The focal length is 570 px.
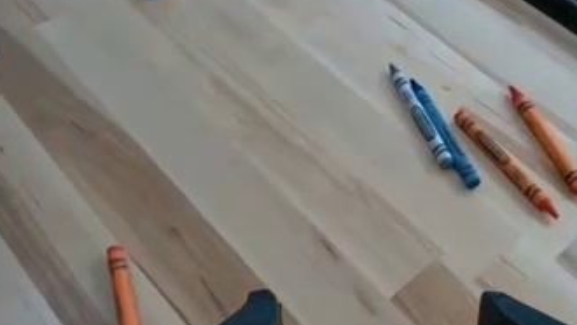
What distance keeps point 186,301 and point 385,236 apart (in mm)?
112

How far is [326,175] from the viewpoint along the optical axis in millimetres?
336

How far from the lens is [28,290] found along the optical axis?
283 millimetres

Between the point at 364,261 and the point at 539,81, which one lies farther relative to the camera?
the point at 539,81

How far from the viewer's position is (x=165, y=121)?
35.6 cm

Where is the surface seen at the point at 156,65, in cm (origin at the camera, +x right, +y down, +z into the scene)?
(-8.5, -6.2, 38.7)

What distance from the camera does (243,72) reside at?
0.386 m

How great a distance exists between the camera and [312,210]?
32.0 cm

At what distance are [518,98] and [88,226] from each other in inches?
11.08

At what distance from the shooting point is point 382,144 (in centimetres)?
35.3

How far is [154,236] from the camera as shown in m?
0.305

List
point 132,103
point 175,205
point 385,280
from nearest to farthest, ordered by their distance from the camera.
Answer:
point 385,280 < point 175,205 < point 132,103

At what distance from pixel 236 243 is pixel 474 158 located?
0.158m

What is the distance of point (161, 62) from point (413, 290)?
0.730 ft

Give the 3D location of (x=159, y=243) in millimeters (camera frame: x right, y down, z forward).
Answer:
(-67, 43, 302)

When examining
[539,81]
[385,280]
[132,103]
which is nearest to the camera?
[385,280]

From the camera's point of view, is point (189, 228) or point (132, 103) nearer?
point (189, 228)

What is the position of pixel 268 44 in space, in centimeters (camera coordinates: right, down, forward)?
(-1.3, -8.1, 40.5)

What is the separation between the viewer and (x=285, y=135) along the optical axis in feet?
1.161

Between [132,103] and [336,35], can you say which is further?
[336,35]

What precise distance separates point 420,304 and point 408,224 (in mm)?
50

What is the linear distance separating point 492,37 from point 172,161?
0.255 meters

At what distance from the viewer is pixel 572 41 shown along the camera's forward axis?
0.427 metres
